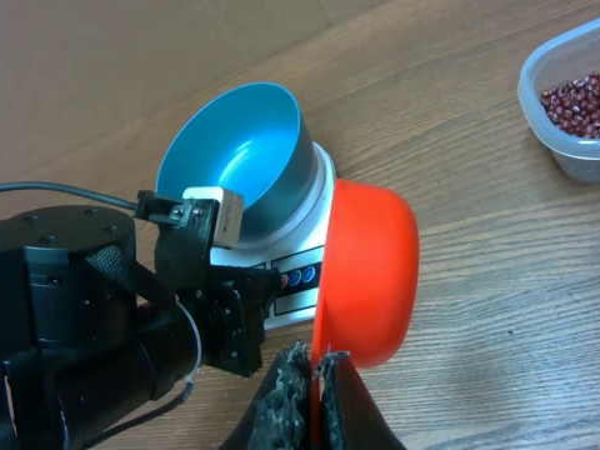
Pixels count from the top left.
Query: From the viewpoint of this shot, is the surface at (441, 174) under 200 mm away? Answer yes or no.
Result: no
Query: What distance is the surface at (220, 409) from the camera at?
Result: 38.0 cm, roughly.
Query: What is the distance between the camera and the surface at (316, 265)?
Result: The camera is 37.8 cm from the surface at (316, 265).
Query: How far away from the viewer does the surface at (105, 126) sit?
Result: Looks like 76.7 cm.
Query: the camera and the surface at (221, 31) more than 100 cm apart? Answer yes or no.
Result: no
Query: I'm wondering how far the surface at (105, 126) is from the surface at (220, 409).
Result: 59.5 cm or so.
